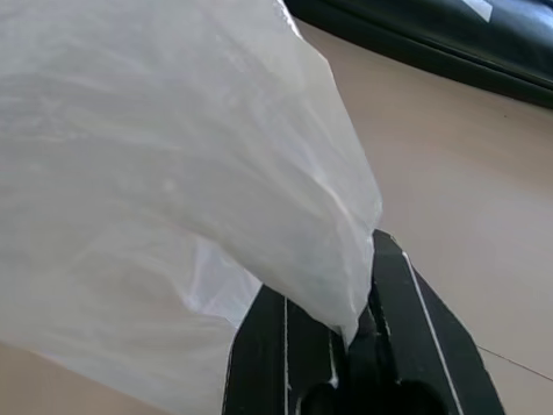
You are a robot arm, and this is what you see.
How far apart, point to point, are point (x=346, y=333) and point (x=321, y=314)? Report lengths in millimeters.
approximately 4 millimeters
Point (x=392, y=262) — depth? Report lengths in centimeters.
approximately 7.3 centimeters
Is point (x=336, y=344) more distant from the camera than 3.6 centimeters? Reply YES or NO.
YES
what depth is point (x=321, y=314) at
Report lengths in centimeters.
approximately 6.7 centimeters
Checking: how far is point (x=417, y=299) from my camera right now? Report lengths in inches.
approximately 2.7 inches
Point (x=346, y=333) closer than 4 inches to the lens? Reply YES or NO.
YES
